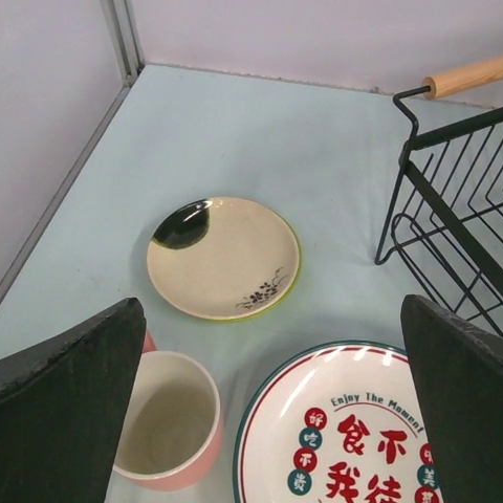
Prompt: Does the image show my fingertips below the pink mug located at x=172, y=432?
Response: no

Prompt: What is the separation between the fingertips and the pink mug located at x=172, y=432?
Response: 257mm

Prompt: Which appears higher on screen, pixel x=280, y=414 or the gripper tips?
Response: the gripper tips

